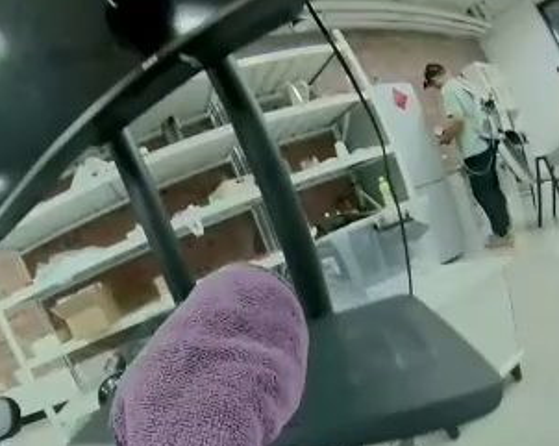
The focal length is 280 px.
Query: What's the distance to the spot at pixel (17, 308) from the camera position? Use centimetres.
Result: 159.7cm
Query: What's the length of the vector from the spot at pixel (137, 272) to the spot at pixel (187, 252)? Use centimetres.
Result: 44.8cm
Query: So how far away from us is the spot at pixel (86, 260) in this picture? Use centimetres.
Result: 137.2cm
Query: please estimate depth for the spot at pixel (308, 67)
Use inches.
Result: 98.1in
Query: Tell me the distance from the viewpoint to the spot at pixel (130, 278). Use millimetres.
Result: 2007mm
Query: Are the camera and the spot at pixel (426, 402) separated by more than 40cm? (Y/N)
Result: N
